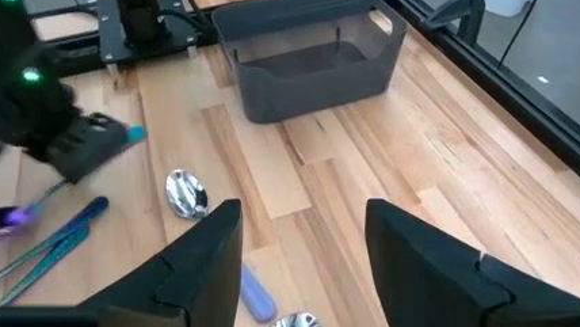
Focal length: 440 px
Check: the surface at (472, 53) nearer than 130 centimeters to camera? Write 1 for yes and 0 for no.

1

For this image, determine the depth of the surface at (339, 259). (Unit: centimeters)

37.5

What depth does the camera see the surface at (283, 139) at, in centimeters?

47.4

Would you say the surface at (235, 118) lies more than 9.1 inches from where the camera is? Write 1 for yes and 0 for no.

1

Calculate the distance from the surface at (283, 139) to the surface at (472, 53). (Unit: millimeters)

269

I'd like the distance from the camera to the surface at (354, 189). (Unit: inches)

16.8

